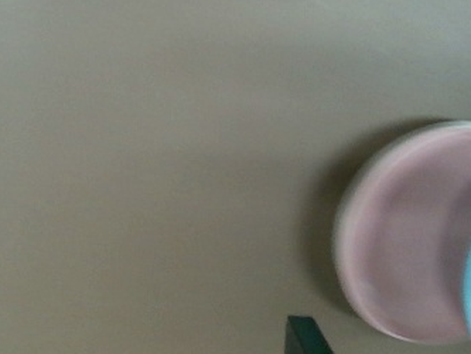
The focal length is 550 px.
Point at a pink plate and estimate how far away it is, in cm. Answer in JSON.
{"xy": [413, 210], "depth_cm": 46.8}
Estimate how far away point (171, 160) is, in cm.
46.8
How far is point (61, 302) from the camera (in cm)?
49.3
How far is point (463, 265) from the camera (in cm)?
48.1
